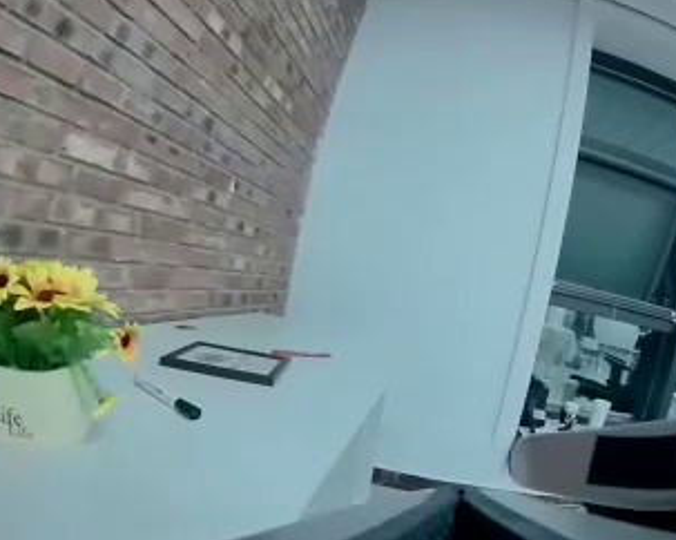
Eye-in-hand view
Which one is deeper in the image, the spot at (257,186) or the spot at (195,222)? the spot at (257,186)
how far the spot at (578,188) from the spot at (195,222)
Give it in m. 1.84 m
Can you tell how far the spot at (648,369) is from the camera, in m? 1.34 m
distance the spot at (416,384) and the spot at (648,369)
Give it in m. 1.43 m
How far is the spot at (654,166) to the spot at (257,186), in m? 2.01 m
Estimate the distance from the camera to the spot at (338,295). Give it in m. 1.52 m
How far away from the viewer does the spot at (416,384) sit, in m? 1.39 m
